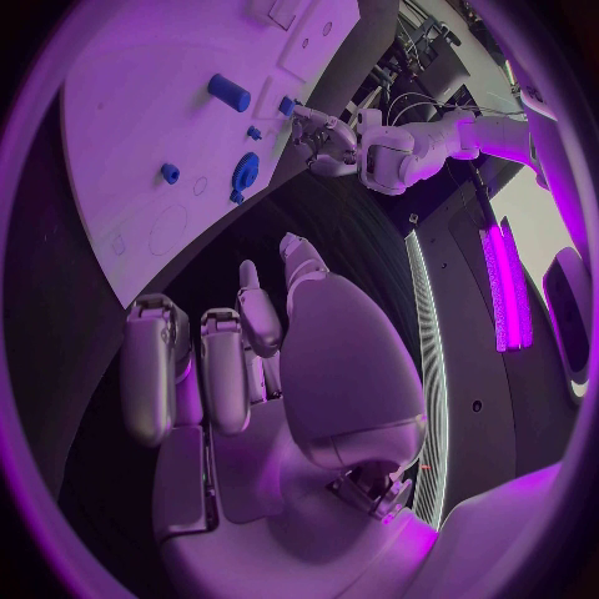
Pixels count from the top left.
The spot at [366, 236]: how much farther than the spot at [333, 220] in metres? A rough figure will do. 0.3 metres farther.
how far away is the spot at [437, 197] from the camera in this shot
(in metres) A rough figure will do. I'd estimate 2.1 metres.
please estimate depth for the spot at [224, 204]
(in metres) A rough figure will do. I'd say 0.3 metres.
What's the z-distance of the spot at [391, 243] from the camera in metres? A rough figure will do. That's 1.9 metres.
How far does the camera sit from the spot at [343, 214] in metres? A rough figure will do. It's 1.4 metres away.
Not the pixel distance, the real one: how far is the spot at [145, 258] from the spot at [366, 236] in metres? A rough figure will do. Around 1.7 metres.
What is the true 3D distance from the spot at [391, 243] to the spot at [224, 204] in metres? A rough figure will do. About 2.2 metres, straight-line.
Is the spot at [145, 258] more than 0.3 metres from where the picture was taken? no
